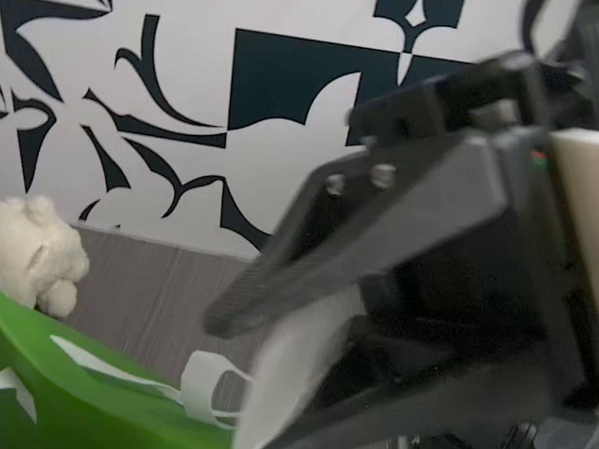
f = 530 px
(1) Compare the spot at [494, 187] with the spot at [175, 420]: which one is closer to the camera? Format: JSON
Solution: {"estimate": "spot at [494, 187]"}
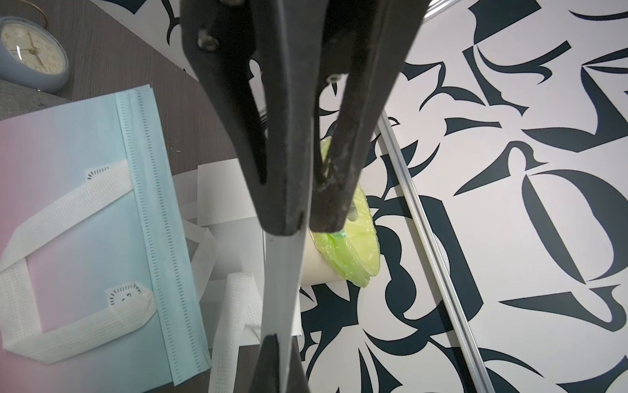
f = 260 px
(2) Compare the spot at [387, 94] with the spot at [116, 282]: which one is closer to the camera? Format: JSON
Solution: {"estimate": "spot at [387, 94]"}
